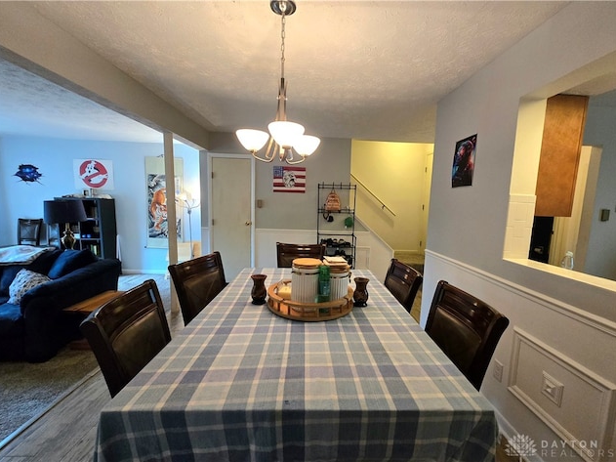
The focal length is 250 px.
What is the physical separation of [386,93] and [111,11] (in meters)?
1.97

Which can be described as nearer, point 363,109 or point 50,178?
point 363,109

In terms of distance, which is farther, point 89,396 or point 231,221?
point 231,221

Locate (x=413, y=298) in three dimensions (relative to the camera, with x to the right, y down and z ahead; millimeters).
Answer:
(625, 400, 1486)

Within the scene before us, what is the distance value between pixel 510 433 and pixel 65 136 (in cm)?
625

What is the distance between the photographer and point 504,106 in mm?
1599

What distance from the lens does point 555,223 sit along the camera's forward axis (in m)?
2.31

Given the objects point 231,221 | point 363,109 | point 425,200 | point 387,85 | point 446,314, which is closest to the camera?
point 446,314

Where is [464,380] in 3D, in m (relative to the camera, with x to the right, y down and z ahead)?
(0.49, 0.47, 0.79)

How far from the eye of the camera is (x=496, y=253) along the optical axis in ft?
5.34

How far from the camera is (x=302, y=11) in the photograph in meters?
1.29

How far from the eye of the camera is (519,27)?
1368 mm

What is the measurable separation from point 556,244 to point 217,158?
4.23 m

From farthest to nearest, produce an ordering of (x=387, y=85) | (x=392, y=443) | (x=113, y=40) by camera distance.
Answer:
(x=387, y=85)
(x=113, y=40)
(x=392, y=443)

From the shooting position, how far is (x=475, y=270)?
1798 millimetres

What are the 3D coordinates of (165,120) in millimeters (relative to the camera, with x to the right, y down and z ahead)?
(-1472, -1138, 2572)

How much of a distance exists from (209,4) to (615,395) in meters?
2.52

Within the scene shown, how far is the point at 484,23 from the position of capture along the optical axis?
52.8 inches

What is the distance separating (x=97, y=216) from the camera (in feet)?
13.3

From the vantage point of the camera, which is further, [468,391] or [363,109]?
[363,109]

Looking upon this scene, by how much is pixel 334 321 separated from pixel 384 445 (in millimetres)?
518

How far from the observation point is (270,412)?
0.65m

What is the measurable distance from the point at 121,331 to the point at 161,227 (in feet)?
13.2
